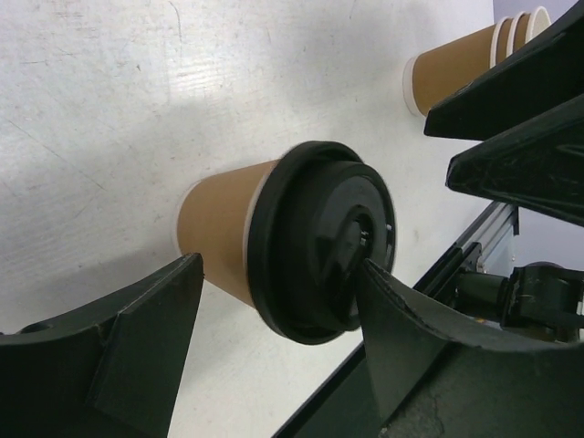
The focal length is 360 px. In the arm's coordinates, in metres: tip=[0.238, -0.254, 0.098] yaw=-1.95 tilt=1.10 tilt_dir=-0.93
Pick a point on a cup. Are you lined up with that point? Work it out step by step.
Cup: pixel (219, 229)
Going straight down, the gripper lands at: (278, 264)
Offset right in the picture ≈ -0.012 m
Offset up in the picture ≈ 0.014 m
Picture right, in the arm's axes = (cos(yaw), sin(yaw)) = (cos(-1.95), sin(-1.95)) = (-0.370, -0.929)
Picture up, in the arm's axes = (-sin(yaw), cos(yaw)) = (0.929, -0.370)
Move = offset right × picture right + offset up × picture up = -0.012 × (-0.370, -0.929) + 0.014 × (0.929, -0.370) = (0.017, 0.006) m
Target = tip + move = (0.238, -0.254) + (0.017, 0.006) = (0.255, -0.248) m
Distance to move = √(0.017² + 0.006²) = 0.018 m
Lined up (within 0.02 m)? 0.018 < 0.02, so yes
